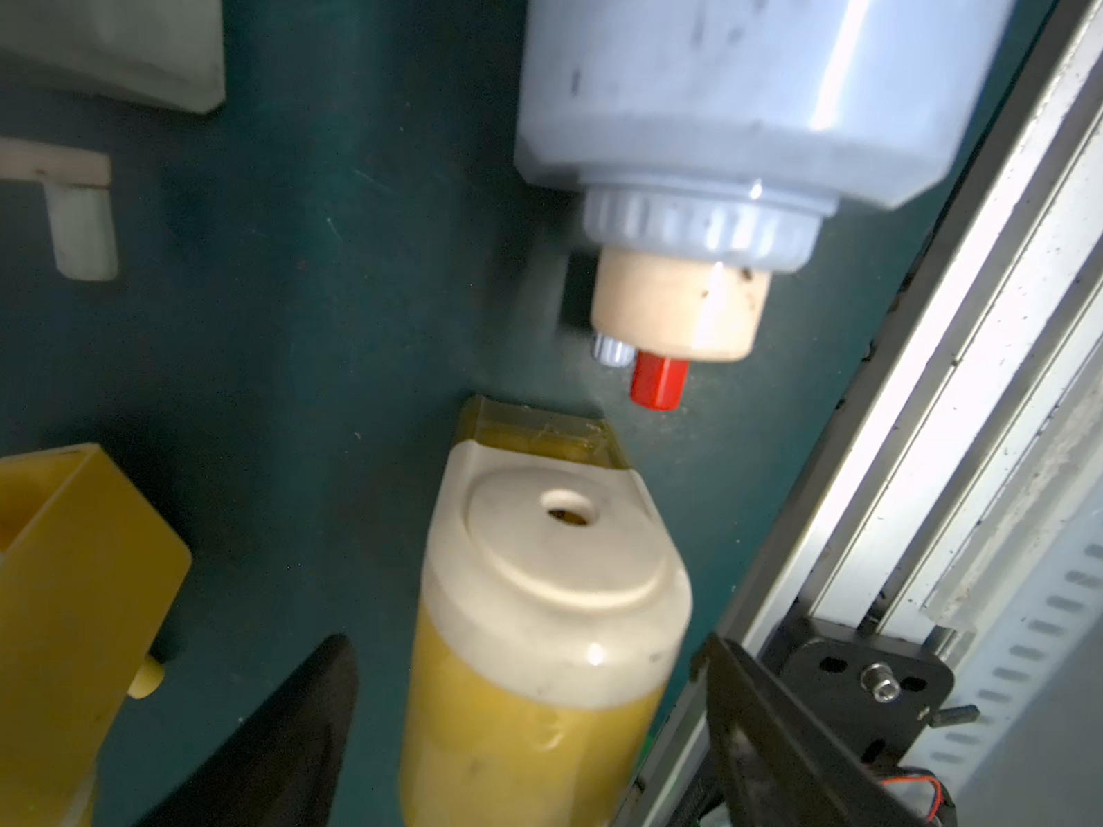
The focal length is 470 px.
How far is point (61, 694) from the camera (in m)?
0.10
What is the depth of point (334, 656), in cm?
8.2
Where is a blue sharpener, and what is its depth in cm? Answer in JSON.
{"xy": [735, 107], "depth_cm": 4.4}
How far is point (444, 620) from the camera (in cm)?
7.0
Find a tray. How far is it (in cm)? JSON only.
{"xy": [535, 430], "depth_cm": 12.0}
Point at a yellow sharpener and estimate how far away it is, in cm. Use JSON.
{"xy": [542, 631], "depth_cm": 6.4}
